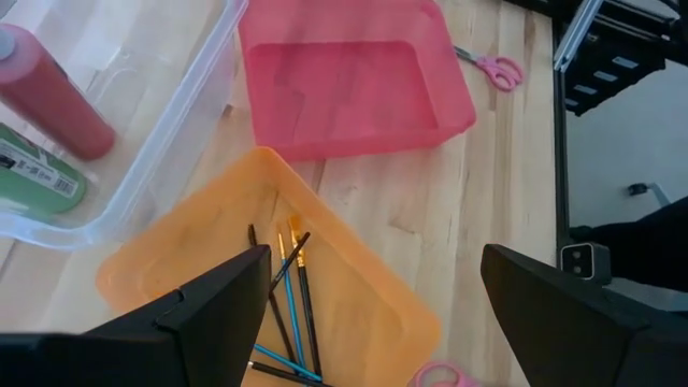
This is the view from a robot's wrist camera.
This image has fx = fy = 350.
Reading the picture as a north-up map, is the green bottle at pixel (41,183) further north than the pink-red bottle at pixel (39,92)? no
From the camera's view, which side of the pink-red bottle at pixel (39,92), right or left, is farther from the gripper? left
